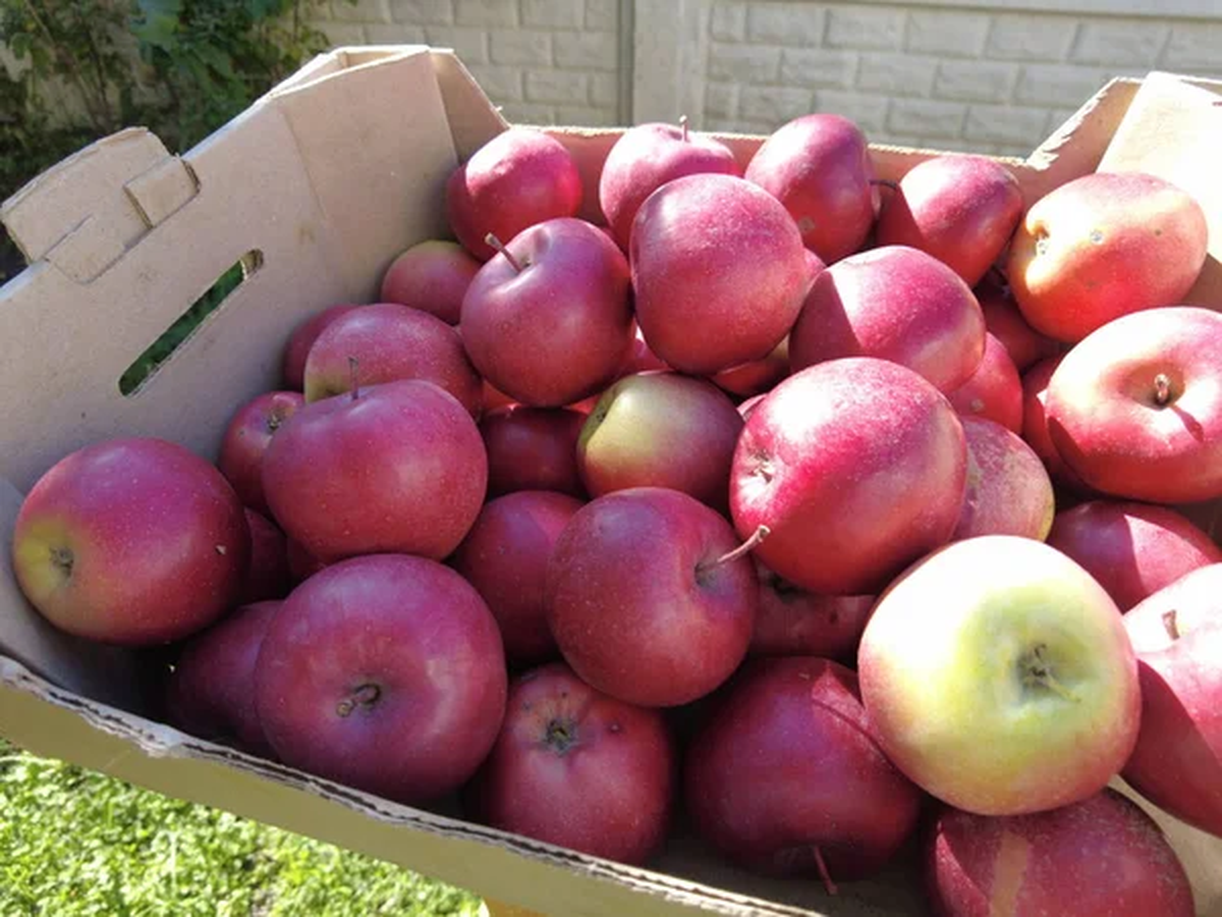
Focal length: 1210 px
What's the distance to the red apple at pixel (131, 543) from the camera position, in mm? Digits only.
377
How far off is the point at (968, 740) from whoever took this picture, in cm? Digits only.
31.5
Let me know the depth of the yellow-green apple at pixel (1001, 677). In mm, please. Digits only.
317
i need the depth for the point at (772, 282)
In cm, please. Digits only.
41.1
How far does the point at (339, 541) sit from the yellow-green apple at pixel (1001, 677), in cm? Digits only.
20.2
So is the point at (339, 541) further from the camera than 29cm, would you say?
Yes.
